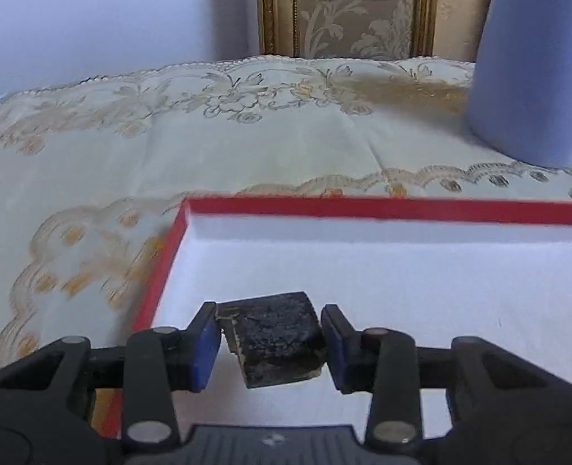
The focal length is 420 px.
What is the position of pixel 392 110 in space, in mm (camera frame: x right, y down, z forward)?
(117, -132, 434)

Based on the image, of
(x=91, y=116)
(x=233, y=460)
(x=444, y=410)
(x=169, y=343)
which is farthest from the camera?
(x=91, y=116)

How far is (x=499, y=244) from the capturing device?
27.2 centimetres

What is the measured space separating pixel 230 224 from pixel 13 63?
737 mm

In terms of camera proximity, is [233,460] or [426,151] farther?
[426,151]

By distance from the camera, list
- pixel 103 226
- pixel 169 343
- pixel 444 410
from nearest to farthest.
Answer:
pixel 169 343, pixel 444 410, pixel 103 226

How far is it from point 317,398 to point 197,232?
0.14 m

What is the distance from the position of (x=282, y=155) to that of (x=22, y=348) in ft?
0.86

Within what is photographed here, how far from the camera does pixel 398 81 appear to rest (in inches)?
19.59

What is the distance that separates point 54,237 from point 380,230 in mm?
241

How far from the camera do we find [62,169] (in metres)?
0.36

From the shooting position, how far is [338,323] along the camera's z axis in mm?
132

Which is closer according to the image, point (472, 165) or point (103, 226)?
point (103, 226)

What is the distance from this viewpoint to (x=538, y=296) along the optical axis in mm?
238

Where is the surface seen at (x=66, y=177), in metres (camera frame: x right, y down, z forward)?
(-0.202, -0.049, 0.346)

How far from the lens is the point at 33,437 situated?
0.05 metres

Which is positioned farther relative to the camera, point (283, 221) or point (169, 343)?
point (283, 221)

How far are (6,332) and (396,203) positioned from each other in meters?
0.27

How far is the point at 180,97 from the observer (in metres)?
0.46

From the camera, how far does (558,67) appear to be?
11.66 inches

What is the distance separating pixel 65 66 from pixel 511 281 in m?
0.85

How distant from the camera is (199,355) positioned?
0.11 m

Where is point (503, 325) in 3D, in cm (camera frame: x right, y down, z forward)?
(13.2, 5.7, 22.5)
